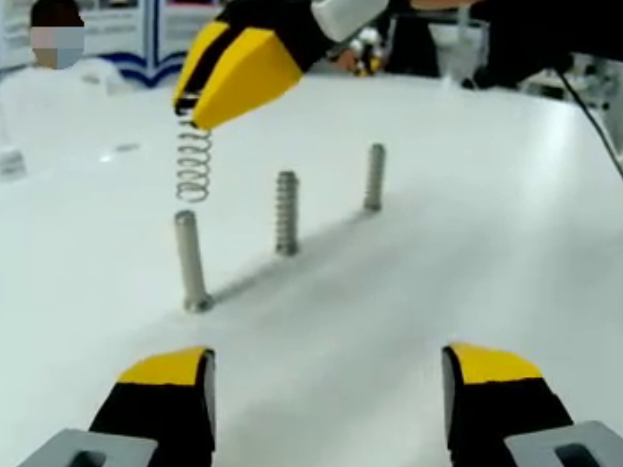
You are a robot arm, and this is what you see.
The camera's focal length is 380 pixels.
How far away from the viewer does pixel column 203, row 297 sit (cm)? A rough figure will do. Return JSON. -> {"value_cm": 20}
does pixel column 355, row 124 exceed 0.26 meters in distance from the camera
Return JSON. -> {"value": true}
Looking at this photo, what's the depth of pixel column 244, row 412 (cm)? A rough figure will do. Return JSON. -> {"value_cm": 15}
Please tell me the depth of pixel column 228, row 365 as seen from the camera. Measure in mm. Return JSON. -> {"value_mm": 172}
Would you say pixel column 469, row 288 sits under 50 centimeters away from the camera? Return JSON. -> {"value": true}
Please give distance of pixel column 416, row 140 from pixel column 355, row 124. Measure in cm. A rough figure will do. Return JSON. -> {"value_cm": 13}
